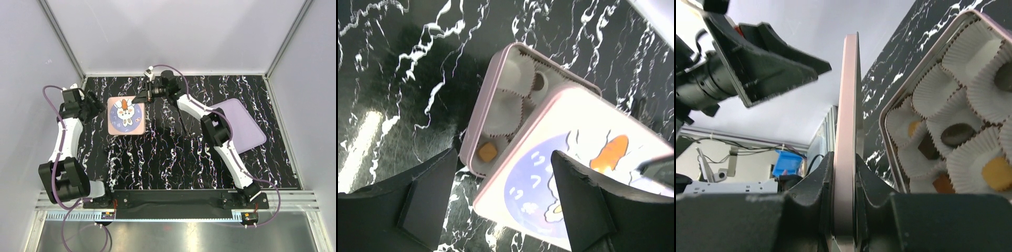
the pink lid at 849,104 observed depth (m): 0.132
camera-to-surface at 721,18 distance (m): 0.213
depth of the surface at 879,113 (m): 0.428
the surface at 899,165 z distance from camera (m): 0.284
